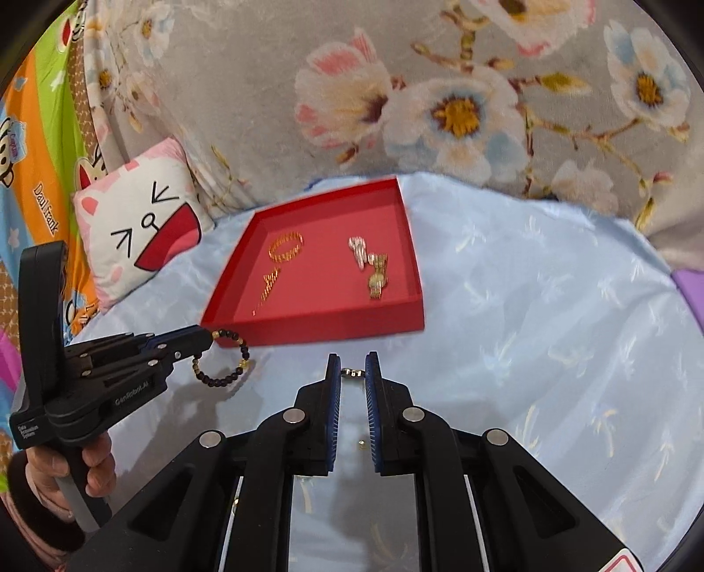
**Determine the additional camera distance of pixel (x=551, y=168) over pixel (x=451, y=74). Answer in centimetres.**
4.8 cm

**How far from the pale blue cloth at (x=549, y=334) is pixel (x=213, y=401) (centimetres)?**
35.4 cm

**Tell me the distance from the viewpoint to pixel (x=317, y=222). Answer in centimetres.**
44.2 cm

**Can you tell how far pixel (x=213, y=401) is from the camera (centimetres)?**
24.9 cm

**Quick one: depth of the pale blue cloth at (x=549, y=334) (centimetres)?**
21.6 cm

